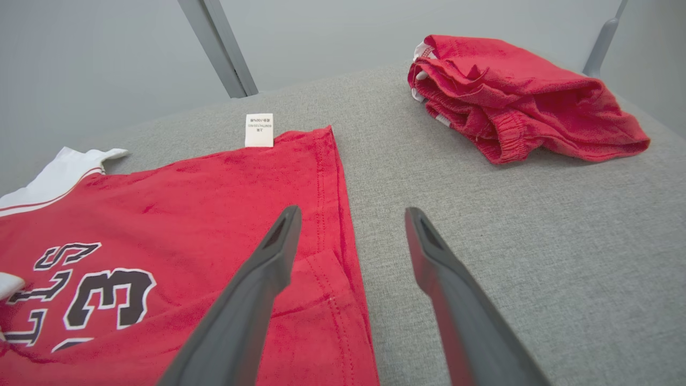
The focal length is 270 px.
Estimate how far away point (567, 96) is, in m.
0.189
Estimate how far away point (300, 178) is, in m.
0.234
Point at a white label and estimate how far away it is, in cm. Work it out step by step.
Pixel: (258, 121)
Opposite edges: (259, 113), (259, 146)
Size in pixels = 146 - 113 = 33 px
Physical size ≈ 3.1 cm
Depth = focal length × physical size / size in pixels = 270 × 3.1 / 33 = 25.4 cm
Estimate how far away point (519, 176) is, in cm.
20.5
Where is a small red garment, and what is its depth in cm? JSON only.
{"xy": [520, 105], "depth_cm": 19.1}
